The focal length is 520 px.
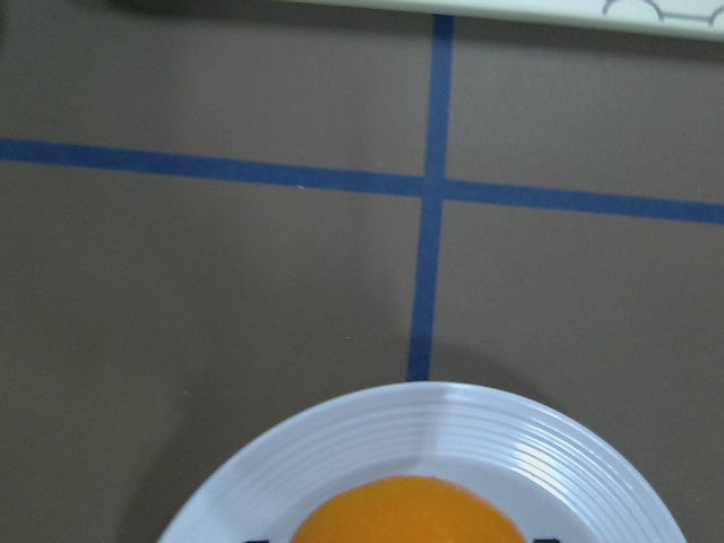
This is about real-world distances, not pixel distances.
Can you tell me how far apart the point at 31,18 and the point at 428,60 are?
0.628 ft

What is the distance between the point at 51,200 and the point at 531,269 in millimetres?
229

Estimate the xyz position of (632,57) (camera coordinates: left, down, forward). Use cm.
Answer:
(-13.7, -11.0, 26.5)

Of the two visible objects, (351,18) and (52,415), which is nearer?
(52,415)

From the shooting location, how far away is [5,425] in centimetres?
23.5

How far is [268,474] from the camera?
20.6 cm

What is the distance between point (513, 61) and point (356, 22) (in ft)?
0.262

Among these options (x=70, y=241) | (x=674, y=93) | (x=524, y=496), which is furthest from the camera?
(x=674, y=93)

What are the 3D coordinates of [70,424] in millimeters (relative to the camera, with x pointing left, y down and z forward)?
(131, 68, 236)

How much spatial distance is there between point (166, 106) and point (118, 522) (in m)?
0.192

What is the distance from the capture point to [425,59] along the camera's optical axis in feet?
0.848

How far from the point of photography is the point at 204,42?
25.2 cm

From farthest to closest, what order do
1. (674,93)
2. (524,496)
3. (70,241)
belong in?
1. (674,93)
2. (70,241)
3. (524,496)

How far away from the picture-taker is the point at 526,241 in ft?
0.838

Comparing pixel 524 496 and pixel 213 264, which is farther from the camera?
pixel 213 264

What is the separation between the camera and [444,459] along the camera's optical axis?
21.5 cm

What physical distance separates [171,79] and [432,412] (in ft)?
0.639

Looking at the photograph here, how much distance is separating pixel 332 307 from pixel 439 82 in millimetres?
122

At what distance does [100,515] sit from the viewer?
0.769ft

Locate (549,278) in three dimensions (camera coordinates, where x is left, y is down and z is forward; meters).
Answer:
(-0.091, 0.003, 0.255)

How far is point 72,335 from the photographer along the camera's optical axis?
0.786ft

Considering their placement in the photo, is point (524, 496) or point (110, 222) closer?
point (524, 496)

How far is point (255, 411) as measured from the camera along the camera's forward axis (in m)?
0.242
